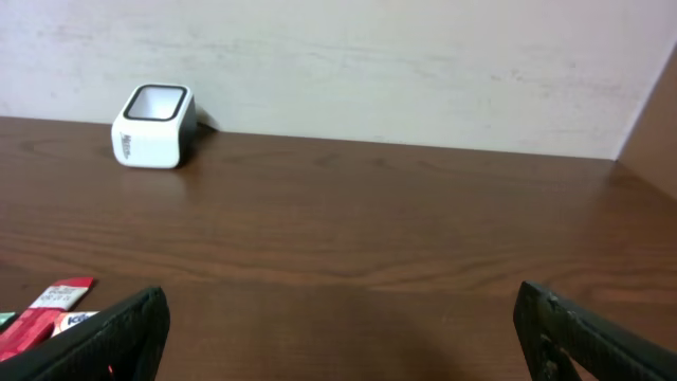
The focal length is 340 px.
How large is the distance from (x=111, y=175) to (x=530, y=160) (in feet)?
2.12

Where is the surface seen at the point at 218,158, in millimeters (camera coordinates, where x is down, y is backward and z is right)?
(-46, -511, -174)

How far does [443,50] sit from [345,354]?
1.508 feet

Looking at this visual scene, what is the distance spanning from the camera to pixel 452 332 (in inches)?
11.00

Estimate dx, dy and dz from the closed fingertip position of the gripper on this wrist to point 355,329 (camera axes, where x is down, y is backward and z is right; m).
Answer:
(0.079, -0.182, 0.017)

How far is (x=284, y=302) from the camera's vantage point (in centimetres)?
29.4

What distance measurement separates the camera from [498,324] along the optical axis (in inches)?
11.40

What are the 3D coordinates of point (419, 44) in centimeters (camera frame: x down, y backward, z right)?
(-22.0, -52.2, 12.8)

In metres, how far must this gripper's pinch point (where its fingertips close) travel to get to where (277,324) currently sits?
0.20

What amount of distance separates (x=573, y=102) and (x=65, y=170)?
771mm

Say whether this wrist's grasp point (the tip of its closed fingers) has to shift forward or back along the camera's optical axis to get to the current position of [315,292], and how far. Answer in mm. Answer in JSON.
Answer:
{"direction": "forward", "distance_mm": 211}

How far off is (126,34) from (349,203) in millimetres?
427

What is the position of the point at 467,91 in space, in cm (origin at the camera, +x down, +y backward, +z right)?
(-15.9, -55.8, 21.5)

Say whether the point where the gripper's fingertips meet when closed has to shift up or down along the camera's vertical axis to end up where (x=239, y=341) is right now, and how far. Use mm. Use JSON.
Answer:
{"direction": "down", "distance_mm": 81}

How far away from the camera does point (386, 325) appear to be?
28.1 centimetres

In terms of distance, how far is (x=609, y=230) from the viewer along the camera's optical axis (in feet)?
1.39

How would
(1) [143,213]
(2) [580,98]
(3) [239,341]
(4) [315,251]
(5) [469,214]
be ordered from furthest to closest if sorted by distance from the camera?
(2) [580,98], (5) [469,214], (1) [143,213], (4) [315,251], (3) [239,341]

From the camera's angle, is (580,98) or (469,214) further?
(580,98)

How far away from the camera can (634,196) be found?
0.51 meters

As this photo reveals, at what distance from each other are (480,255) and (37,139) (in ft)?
2.11

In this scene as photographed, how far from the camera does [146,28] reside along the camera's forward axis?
51.0cm

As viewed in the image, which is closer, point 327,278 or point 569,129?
point 327,278

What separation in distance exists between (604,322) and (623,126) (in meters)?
0.69

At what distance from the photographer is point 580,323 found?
7.1cm

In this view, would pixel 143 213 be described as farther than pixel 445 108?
No

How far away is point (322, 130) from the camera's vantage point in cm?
59.3

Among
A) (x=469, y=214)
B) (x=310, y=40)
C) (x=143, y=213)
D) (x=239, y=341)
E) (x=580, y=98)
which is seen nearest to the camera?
(x=239, y=341)
